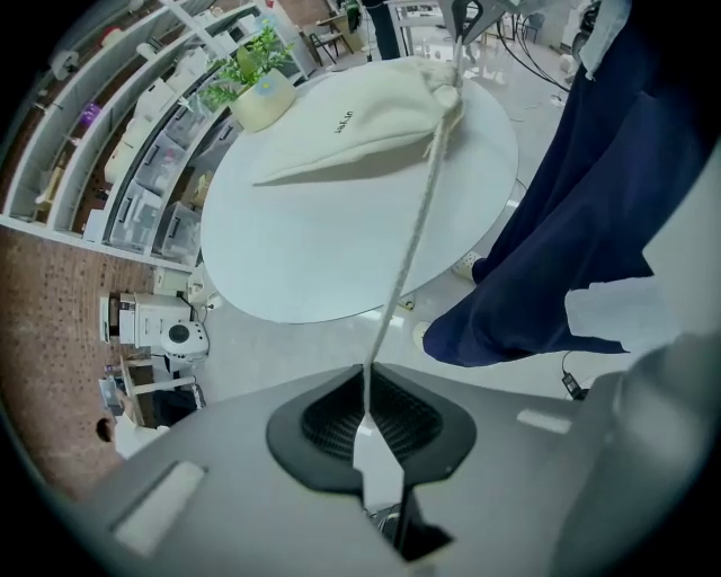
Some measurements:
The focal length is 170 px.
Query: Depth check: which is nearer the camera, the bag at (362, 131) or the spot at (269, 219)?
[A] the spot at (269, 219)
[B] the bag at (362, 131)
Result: [B]
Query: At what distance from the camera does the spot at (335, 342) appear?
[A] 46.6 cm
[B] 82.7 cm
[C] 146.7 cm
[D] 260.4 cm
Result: [B]
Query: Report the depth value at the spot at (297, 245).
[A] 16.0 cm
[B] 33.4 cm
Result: [A]
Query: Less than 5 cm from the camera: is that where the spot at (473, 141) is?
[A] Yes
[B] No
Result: [B]
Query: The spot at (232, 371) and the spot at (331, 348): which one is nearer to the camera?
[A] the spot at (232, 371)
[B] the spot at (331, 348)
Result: [B]
